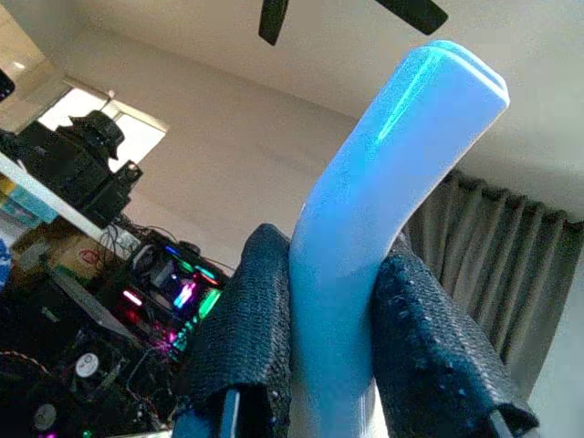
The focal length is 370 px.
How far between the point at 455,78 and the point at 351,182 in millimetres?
28

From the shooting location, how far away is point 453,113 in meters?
0.074

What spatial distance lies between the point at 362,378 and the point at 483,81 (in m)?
0.067

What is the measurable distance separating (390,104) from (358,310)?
0.144 feet

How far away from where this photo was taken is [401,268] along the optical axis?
7.1cm

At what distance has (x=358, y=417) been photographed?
83 millimetres

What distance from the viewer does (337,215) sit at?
0.078 meters

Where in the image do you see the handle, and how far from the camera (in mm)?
(382, 182), 76 mm

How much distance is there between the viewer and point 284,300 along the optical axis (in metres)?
0.069

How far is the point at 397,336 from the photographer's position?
0.065m

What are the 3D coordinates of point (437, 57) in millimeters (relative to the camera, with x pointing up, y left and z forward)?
(31, -28, 72)

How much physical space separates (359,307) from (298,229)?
0.071 feet

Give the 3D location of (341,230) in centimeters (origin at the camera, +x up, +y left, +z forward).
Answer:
(-0.3, -1.0, 7.8)

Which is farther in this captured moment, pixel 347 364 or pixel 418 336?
pixel 347 364

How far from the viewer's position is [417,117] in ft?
0.242

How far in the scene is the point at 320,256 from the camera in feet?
0.259
